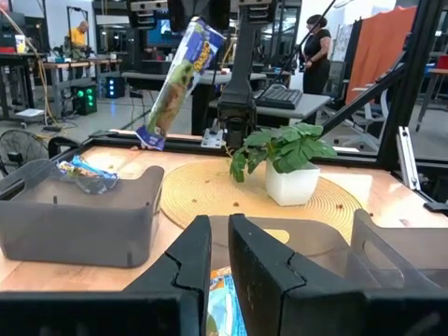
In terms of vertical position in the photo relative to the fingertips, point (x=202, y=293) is further down.
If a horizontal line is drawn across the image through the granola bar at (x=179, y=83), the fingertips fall below it.
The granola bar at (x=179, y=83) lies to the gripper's left.
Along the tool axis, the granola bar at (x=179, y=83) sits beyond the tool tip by 8.8 inches.
